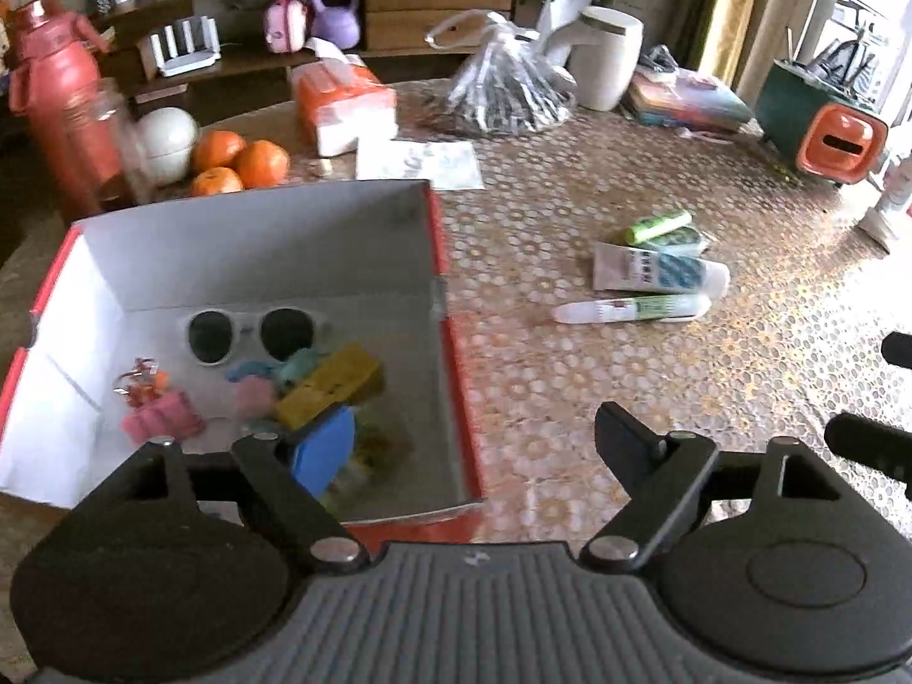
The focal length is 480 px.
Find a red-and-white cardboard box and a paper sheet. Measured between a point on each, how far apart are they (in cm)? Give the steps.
Red-and-white cardboard box: pixel (354, 255), depth ~ 33.9 cm
Paper sheet: pixel (449, 167), depth ~ 49.3 cm
Gap across the image ~ 12.4 cm
Depth gap = 49.3 - 33.9 = 15.4 cm
Total distance = sqrt(gap across the image**2 + depth gap**2) = sqrt(12.4**2 + 15.4**2) = 19.8 cm
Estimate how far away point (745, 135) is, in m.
0.634
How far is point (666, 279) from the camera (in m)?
0.383
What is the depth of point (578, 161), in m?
0.526
